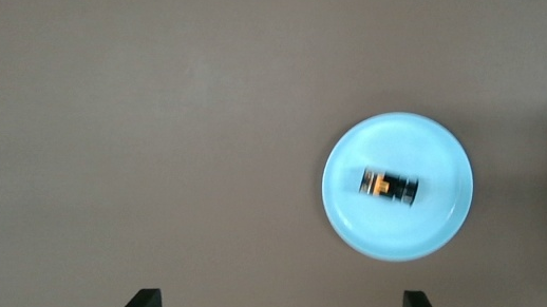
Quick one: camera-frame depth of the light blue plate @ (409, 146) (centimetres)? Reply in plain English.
The light blue plate @ (409, 146) appears at a camera distance of 51.4 cm.
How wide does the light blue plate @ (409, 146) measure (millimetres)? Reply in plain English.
Measured across, the light blue plate @ (409, 146) comes to 186 mm.
